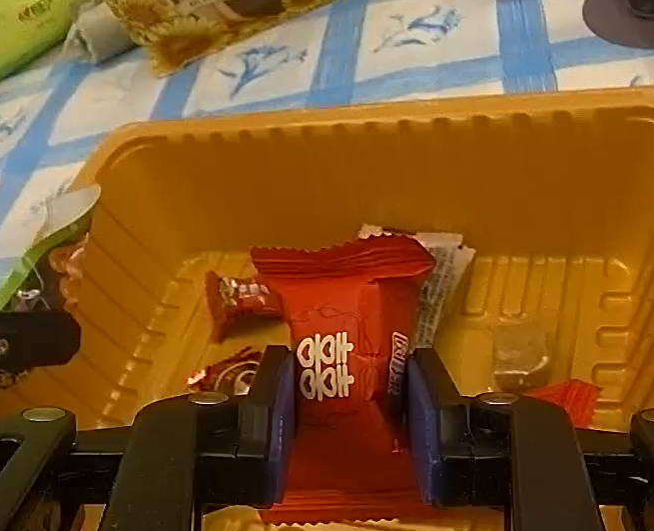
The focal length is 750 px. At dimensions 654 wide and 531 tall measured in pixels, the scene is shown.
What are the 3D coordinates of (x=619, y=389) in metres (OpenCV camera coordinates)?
(0.103, 0.046, 0.250)

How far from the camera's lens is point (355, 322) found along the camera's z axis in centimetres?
13.9

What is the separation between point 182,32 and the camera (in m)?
0.508

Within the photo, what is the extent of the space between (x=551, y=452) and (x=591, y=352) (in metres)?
0.197

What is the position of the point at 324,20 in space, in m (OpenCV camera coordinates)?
(-0.002, -0.170, 0.501)

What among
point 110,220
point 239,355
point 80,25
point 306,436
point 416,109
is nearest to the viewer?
point 306,436

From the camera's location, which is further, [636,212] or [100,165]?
[100,165]

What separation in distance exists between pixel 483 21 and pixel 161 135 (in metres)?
0.215

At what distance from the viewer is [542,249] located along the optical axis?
11.79 inches

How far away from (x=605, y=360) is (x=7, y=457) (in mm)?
226

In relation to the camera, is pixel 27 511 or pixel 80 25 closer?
pixel 27 511

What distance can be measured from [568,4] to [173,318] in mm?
293

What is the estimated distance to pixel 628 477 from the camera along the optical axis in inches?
3.37

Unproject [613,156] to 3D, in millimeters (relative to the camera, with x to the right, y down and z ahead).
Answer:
(106, -39, 262)

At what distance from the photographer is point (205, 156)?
34.0 cm

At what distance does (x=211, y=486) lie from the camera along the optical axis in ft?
0.299

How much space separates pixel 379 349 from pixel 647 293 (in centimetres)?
15.1

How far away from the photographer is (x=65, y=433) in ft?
0.293

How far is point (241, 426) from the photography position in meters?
0.097

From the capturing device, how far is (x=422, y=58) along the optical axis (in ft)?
1.413

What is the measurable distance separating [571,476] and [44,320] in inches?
7.24

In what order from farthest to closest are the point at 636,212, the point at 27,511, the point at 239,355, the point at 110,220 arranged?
the point at 110,220 > the point at 239,355 > the point at 636,212 > the point at 27,511

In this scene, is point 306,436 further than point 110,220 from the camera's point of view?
No
